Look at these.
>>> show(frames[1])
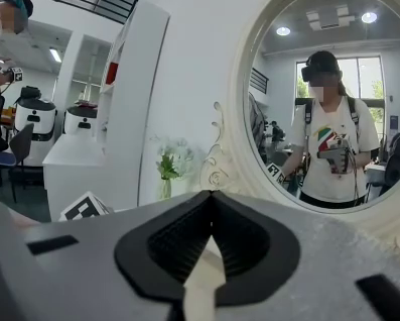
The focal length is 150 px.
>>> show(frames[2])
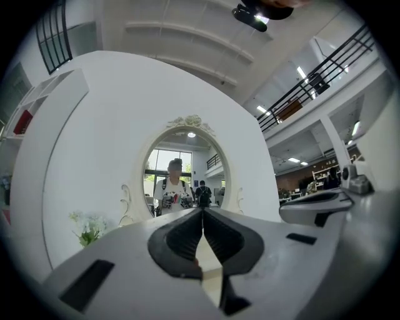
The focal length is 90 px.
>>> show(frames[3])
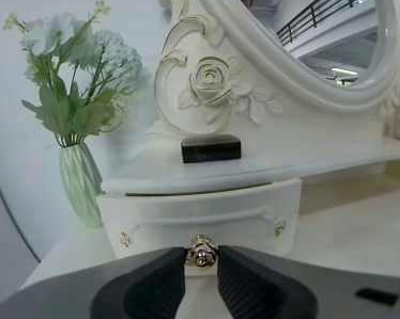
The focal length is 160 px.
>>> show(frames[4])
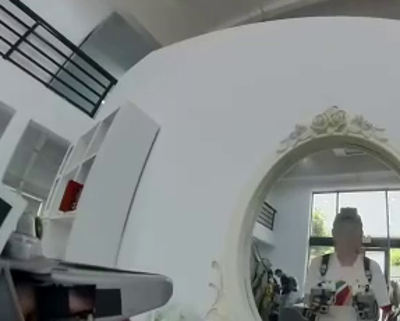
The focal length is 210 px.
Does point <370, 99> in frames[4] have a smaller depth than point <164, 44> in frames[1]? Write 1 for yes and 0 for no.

1

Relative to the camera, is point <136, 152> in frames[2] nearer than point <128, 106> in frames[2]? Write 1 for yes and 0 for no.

1

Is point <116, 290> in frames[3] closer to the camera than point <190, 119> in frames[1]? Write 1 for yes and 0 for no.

1

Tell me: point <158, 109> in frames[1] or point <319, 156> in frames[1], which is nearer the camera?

Point <319, 156> in frames[1]

